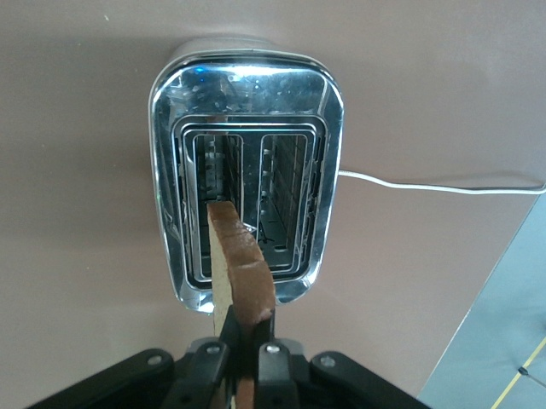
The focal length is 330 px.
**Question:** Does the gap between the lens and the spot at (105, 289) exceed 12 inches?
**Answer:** Yes

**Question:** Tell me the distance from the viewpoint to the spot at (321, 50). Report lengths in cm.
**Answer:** Depth: 40.9 centimetres.

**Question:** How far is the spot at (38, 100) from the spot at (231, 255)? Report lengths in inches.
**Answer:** ~13.8 inches

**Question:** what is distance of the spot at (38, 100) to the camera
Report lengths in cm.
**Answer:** Approximately 37.1 centimetres.

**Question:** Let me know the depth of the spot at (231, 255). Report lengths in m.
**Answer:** Its depth is about 0.168 metres.

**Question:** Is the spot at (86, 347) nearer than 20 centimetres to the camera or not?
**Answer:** No

